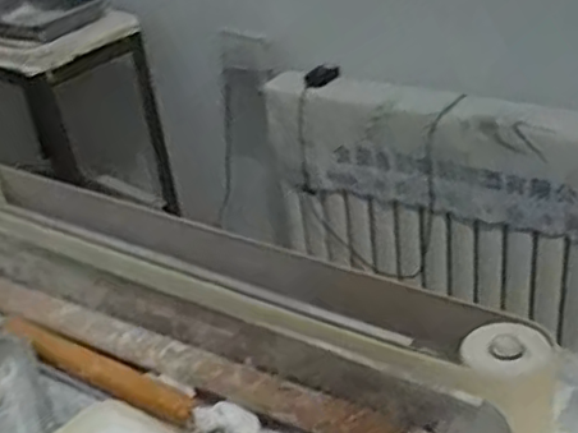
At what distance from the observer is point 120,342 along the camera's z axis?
2.841 ft

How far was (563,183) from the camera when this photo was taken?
1367 mm

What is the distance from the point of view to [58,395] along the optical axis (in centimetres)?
85.8

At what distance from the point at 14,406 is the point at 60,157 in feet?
3.209

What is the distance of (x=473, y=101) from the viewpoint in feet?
4.777

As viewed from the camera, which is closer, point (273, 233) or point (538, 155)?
point (538, 155)

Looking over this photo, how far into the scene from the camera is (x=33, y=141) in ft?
6.959

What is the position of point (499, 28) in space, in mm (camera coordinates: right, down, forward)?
(342, -304, 1322)

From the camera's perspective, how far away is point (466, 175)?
4.948ft

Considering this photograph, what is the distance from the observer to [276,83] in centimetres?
173.0

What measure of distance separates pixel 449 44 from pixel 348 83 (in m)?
0.239

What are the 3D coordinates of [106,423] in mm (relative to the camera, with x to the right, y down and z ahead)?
(-153, 174, 672)

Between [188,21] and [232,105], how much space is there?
21.0cm

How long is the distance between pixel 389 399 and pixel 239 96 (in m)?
1.241

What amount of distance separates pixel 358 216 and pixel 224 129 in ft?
1.323

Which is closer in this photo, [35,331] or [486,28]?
[35,331]

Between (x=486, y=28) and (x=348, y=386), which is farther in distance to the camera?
(x=486, y=28)

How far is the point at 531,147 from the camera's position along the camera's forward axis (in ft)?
4.544

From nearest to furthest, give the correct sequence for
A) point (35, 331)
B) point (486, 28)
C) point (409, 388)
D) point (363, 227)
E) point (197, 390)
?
point (409, 388) → point (197, 390) → point (35, 331) → point (486, 28) → point (363, 227)

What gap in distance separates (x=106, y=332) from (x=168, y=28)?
118.6cm

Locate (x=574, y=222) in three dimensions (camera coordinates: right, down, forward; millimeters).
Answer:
(505, 11, 1414)

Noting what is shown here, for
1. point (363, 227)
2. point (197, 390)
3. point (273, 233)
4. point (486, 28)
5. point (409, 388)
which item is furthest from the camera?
point (273, 233)

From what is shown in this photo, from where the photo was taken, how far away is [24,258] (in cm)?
98.8
